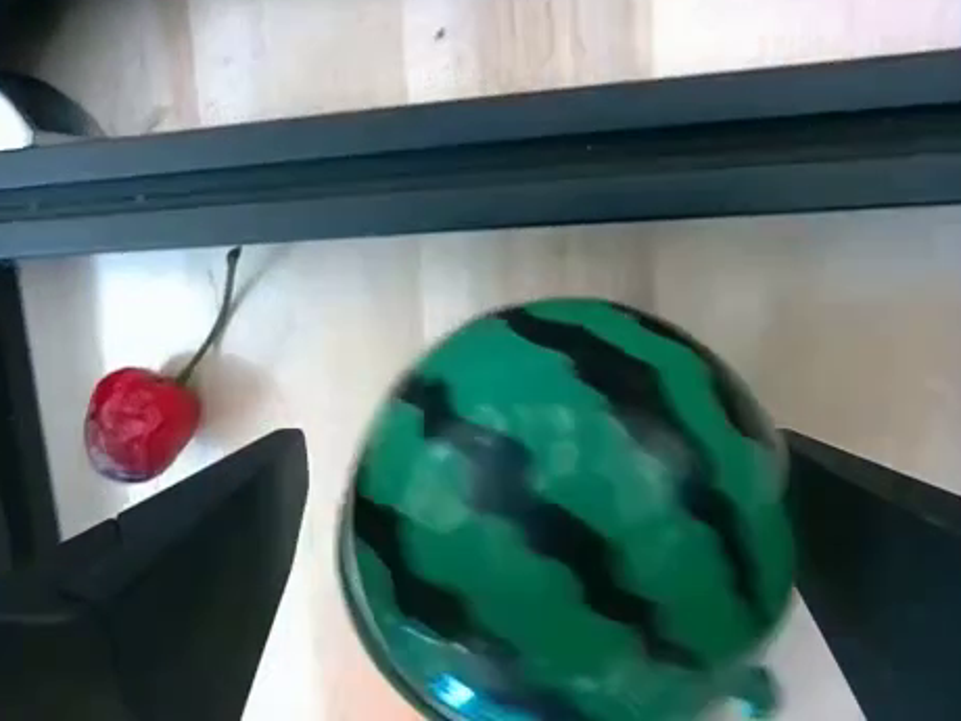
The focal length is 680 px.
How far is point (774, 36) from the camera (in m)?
0.108
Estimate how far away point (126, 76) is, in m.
0.138
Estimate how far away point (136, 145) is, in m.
0.117
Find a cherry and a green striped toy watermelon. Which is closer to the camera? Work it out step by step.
Cherry: at (136, 421), depth ≈ 13.3 cm
Green striped toy watermelon: at (567, 500), depth ≈ 7.3 cm
Depths: 7.3 < 13.3
Answer: green striped toy watermelon
